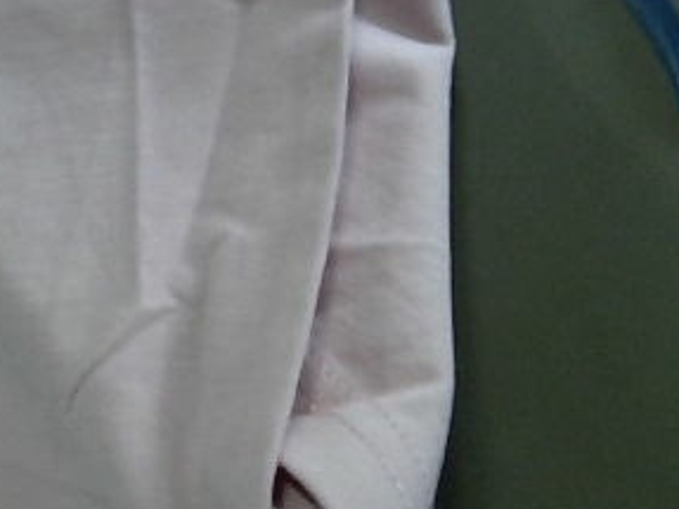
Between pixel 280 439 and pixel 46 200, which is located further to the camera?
pixel 46 200

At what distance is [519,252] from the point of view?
23.6 cm

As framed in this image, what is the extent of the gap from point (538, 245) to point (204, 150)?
0.242 feet

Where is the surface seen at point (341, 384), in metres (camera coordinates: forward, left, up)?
(0.224, 0.000, -0.026)

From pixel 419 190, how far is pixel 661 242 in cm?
5.1

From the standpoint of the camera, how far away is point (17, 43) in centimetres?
24.2

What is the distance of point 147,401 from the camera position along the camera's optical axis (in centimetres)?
22.7

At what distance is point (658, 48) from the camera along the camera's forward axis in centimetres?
23.7

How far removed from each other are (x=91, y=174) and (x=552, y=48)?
4.05 inches

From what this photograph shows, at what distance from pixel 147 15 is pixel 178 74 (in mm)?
15

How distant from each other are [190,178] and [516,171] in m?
0.070

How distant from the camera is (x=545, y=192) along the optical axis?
0.236 metres

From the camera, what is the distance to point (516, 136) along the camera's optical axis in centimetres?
23.7

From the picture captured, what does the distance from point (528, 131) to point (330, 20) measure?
0.048 metres

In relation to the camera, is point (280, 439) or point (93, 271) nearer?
point (280, 439)

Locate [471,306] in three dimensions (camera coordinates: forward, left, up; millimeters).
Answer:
(236, -28, -11)

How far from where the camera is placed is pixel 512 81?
0.778ft

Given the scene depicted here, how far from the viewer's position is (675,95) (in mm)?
237

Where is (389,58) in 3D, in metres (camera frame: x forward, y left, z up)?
(0.236, -0.010, 0.042)

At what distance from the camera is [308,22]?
237 millimetres

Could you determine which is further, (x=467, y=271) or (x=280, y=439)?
(x=467, y=271)
